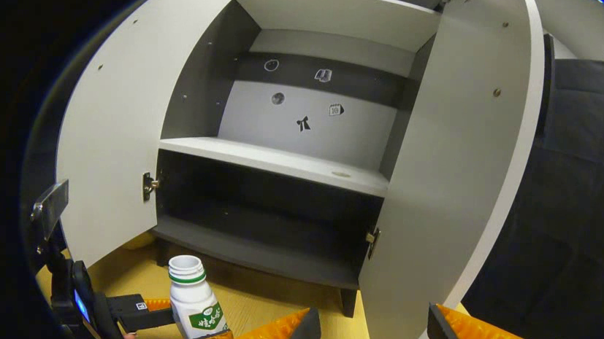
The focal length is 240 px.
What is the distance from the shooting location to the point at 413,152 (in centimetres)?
27.9

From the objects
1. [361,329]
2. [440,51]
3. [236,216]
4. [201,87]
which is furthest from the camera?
[236,216]

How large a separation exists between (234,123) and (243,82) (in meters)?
0.14

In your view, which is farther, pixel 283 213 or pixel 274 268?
pixel 283 213

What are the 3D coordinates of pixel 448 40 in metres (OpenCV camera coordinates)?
(0.181, -0.227, 0.238)

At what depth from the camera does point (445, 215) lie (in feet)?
0.52

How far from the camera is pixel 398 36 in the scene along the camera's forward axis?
486 millimetres

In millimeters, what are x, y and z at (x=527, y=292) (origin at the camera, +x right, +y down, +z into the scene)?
(805, 497, 426)

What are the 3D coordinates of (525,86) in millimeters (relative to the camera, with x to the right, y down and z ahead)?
(131, -73, 88)

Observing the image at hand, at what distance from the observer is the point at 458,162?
16.0 cm

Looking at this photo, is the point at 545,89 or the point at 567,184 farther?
the point at 545,89

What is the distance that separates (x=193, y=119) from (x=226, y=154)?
0.22 metres

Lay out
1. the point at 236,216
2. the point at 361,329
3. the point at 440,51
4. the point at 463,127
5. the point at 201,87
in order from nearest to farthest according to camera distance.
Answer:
the point at 463,127, the point at 440,51, the point at 361,329, the point at 201,87, the point at 236,216

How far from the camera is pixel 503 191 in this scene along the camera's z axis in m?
0.10

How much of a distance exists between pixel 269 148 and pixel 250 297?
1.353ft

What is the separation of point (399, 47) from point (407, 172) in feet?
1.65

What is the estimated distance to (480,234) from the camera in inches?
4.28

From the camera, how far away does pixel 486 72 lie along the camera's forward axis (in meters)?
0.14

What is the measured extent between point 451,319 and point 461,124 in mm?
180

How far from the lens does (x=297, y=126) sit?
602mm

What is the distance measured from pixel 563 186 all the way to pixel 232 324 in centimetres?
112.6

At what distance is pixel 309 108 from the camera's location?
23.37 inches
